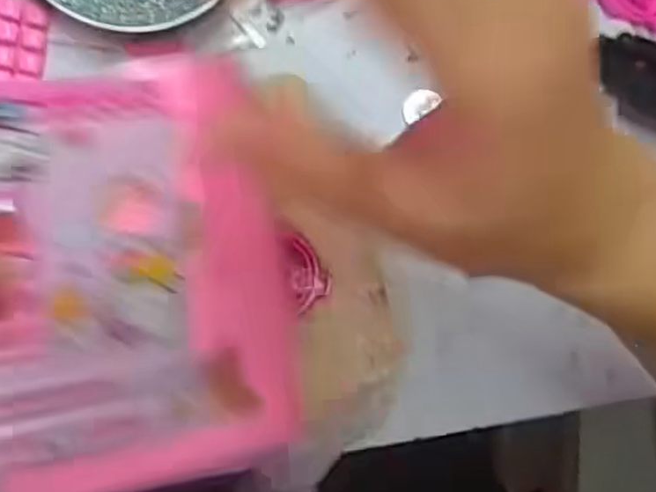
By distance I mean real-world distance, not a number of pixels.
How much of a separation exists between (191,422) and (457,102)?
7.23 inches

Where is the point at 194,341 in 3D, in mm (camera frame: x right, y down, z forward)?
(-55, 38, 282)

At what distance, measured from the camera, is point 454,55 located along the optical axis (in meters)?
0.155

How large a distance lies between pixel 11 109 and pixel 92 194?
0.039 m

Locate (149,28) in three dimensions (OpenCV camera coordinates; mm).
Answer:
(-101, -122, 380)

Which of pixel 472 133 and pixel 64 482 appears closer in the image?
pixel 472 133

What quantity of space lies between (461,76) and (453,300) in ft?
0.872

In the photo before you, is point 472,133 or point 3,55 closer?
point 472,133

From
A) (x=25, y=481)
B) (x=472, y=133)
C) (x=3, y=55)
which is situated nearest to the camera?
(x=472, y=133)

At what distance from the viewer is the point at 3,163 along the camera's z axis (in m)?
0.223

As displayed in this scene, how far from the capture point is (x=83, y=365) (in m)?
0.256

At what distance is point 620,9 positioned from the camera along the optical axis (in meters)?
0.442

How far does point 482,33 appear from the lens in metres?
0.154

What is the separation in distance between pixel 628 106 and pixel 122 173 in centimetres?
31.5

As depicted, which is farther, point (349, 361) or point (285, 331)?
point (349, 361)

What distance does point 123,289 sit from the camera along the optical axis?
0.256 metres

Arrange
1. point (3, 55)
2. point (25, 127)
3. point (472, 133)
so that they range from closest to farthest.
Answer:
1. point (472, 133)
2. point (25, 127)
3. point (3, 55)

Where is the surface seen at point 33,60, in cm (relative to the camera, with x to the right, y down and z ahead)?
(-16.7, -10.5, 37.4)

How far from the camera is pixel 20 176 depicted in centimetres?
22.7

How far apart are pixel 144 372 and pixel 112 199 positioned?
7.0 cm

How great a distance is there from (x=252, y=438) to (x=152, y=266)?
0.305ft

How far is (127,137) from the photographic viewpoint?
0.788 feet

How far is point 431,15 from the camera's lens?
0.492 ft
